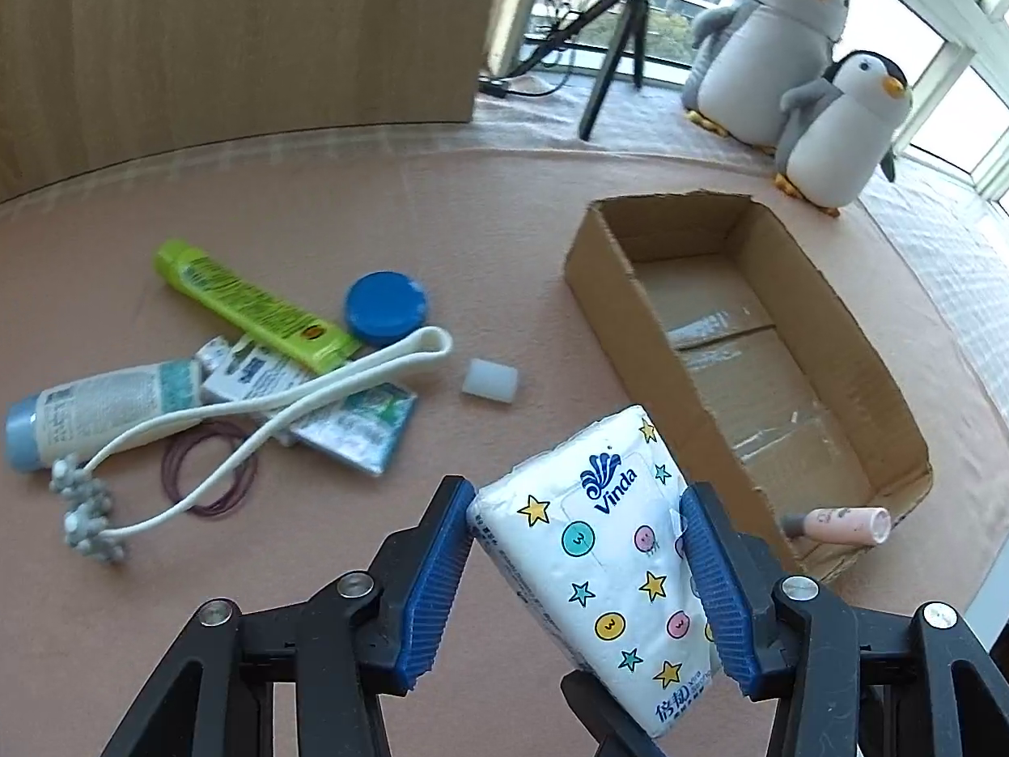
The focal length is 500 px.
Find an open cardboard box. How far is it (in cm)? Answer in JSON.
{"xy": [746, 260], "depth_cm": 39.4}
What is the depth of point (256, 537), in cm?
19.3
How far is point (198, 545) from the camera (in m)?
0.178
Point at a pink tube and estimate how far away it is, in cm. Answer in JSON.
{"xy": [843, 523], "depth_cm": 23.2}
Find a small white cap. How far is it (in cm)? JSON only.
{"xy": [491, 383], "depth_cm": 27.0}
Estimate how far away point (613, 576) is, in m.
0.099
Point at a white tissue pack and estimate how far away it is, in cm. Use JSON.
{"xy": [612, 555], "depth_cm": 10.1}
